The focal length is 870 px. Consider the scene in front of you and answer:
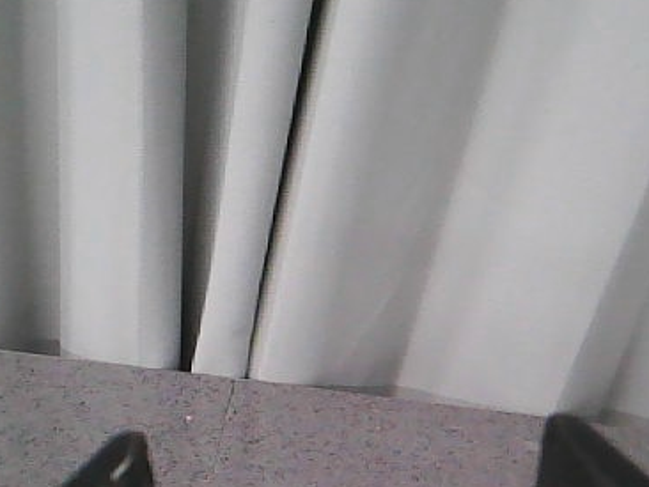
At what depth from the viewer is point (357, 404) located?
0.647 meters

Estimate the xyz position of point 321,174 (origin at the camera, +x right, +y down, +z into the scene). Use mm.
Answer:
(-2, -45, 563)

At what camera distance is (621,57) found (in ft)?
1.715

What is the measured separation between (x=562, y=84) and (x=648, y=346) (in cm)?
23.5

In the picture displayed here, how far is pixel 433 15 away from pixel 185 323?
294mm

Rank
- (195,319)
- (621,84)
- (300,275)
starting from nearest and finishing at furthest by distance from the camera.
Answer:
1. (621,84)
2. (300,275)
3. (195,319)

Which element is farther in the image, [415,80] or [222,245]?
[222,245]

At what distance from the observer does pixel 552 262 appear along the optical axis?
1.974 feet

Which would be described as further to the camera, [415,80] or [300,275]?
[300,275]

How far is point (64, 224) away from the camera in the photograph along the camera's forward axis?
0.619 m

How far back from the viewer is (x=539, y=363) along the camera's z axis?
0.642 m

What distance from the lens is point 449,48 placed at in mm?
549

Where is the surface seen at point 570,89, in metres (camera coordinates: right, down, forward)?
(0.154, -0.096, 0.546)

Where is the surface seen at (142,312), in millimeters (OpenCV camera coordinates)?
(-131, 50, 631)

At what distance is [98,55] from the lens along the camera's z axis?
0.537 meters

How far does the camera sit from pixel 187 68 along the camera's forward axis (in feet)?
1.830

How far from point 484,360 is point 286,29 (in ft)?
0.979

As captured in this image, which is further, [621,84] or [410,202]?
[410,202]

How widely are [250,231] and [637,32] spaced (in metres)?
0.271

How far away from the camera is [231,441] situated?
602 millimetres

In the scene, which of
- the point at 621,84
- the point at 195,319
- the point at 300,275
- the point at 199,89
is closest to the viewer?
the point at 621,84

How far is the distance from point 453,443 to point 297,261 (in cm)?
17.4

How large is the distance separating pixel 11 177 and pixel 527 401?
1.348ft
